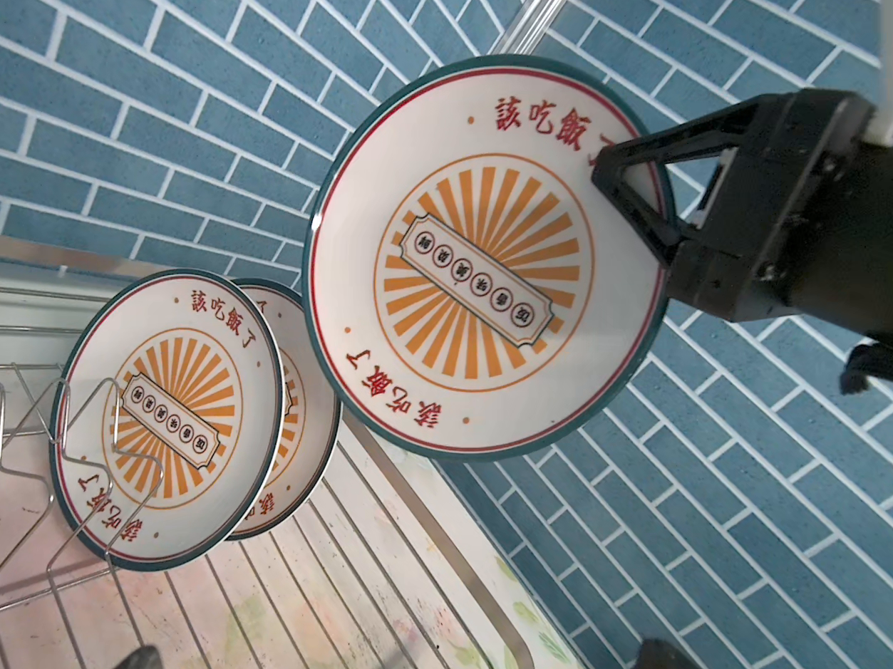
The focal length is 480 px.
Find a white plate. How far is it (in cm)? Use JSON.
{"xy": [479, 252], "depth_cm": 26.9}
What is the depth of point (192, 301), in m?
0.326
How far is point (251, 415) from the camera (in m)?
0.299
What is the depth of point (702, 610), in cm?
58.4
